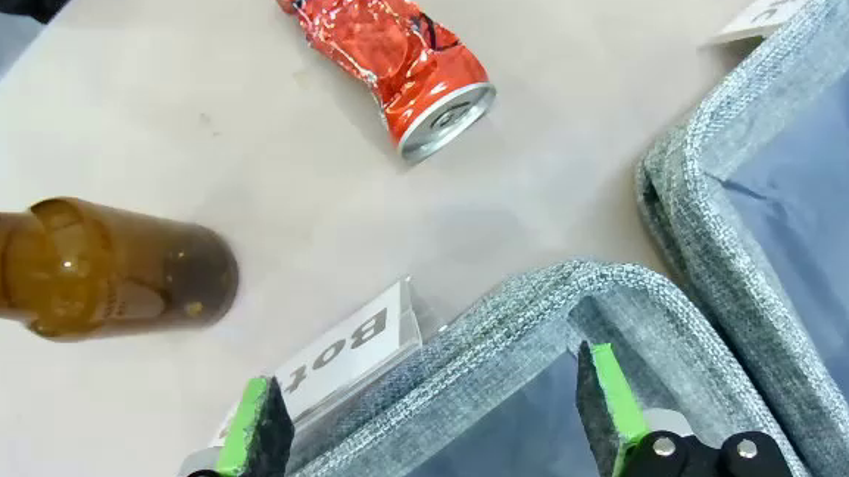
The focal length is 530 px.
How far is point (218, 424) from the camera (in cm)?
25.9
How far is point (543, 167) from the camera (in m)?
0.246
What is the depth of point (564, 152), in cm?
24.5
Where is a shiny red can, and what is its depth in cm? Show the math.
Pixel: (378, 36)
Edge pixels: (338, 65), (415, 3)
Size in the image = √((415 - 338)² + (65 - 3)²) = 99 px
Actual size ≈ 4.4 cm
Distance = focal length · actual size / size in the image = 530 · 4.4 / 99 = 23.6 cm
